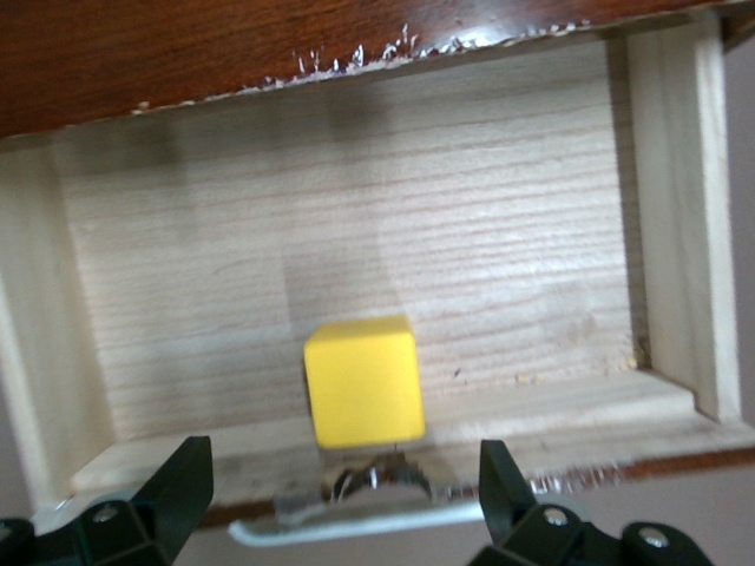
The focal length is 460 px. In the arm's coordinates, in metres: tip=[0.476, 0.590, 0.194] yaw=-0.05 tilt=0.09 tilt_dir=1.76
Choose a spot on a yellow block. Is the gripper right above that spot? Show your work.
Yellow block: pixel (363, 380)
Spot straight below the gripper: (357, 416)
Offset right in the picture ≈ 0.003 m
Offset up in the picture ≈ 0.016 m
Picture right, in the arm's axes = (cos(yaw), sin(yaw)) = (cos(-0.05), sin(-0.05)) = (0.999, -0.050)
Picture up, in the arm's axes = (-sin(yaw), cos(yaw)) = (0.050, 0.999)
Move = offset right * picture right + offset up * picture up = 0.003 * (0.999, -0.050) + 0.016 * (0.050, 0.999) = (0.004, 0.016) m
Target = tip + move = (0.476, 0.590) + (0.004, 0.016) = (0.480, 0.606) m
Length of the move = sqrt(0.004^2 + 0.016^2) = 0.016 m
Lined up (within 0.02 m)? 0.016 < 0.02, so yes
